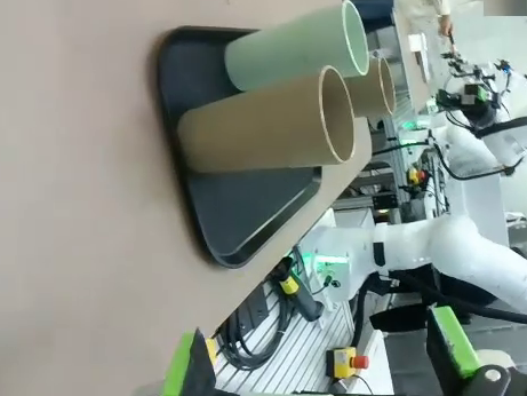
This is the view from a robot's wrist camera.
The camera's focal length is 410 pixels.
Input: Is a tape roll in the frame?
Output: no
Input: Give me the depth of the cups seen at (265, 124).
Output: It's 333 mm away.
